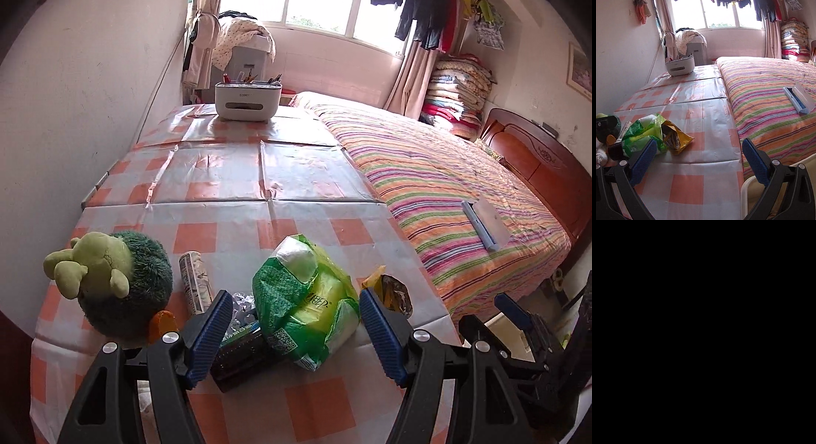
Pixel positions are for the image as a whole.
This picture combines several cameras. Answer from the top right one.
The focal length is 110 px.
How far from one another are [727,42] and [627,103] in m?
2.501

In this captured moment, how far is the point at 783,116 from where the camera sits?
0.795 ft

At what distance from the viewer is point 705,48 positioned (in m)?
1.928

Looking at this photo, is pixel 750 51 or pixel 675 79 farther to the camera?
pixel 750 51

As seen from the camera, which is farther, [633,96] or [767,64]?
[767,64]

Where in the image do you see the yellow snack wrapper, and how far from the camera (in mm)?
(675, 137), 183 mm

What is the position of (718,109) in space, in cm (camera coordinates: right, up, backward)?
(3.9, 0.2, -32.7)

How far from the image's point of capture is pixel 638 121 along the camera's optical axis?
22.9 centimetres

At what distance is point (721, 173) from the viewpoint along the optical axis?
0.528 ft

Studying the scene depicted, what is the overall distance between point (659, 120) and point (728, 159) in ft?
0.595

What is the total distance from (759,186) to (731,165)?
6.9 centimetres

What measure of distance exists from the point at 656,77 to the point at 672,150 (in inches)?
31.41

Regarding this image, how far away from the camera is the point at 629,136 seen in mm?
189

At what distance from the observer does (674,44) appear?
4.485 ft

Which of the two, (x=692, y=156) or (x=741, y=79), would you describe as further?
(x=741, y=79)

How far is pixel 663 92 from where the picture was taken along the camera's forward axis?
513 millimetres

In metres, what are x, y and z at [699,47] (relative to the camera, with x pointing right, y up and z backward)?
(-0.106, 1.181, -1.785)

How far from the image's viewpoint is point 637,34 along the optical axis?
2.467ft
